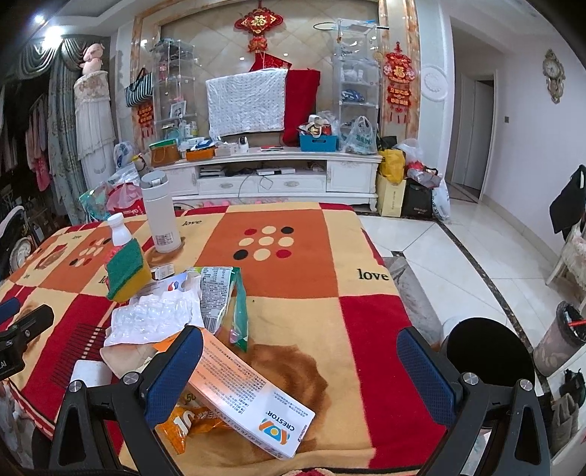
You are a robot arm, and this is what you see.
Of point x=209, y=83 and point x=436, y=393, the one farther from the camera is point x=209, y=83.
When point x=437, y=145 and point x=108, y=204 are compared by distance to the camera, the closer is point x=108, y=204.
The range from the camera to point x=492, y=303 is 0.91 m.
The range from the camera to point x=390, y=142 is 1.83 m.
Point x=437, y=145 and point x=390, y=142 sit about 0.57 m from each other.
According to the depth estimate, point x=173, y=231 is 0.45 m from the camera.
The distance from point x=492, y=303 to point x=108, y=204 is 2.84 m.
